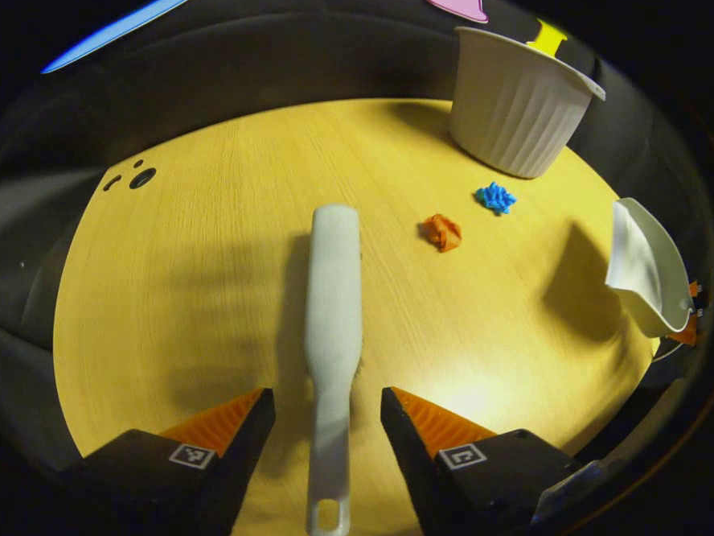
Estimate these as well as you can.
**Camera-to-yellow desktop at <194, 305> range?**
approximately 18.9 centimetres

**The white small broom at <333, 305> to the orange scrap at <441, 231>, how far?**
approximately 14.1 centimetres

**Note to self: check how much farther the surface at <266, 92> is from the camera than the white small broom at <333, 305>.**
approximately 18.6 centimetres

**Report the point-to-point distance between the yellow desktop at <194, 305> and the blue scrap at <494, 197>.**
approximately 34.2 centimetres

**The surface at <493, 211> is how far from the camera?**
approximately 27.4 centimetres

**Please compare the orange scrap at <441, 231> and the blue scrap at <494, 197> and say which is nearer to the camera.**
the orange scrap

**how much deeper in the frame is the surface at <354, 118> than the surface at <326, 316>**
approximately 22.3 centimetres

